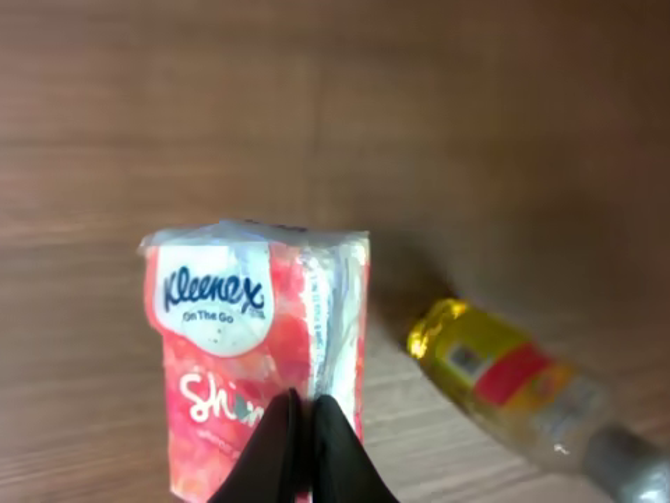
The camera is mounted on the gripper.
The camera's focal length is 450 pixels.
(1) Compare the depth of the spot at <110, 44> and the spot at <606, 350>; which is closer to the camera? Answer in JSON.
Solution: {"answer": "spot at <110, 44>"}
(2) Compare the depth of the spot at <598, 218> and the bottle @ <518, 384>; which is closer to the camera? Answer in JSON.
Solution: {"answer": "bottle @ <518, 384>"}
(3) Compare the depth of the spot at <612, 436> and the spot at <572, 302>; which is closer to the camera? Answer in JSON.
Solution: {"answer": "spot at <612, 436>"}
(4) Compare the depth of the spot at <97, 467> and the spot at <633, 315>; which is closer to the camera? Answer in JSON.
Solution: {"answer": "spot at <97, 467>"}
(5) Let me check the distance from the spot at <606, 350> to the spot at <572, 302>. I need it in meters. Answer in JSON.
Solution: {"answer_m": 0.07}
